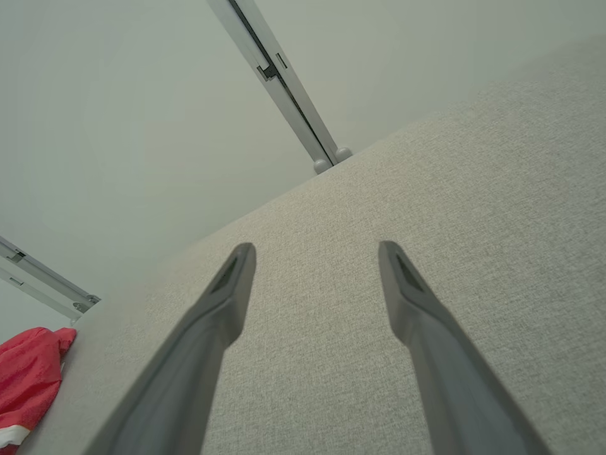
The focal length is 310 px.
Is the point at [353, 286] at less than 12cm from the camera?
No.
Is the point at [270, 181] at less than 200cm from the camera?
Yes.
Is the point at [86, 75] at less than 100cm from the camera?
Yes.
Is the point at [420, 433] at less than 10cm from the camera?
No.
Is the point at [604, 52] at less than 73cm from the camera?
Yes.
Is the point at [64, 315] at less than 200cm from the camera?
Yes.
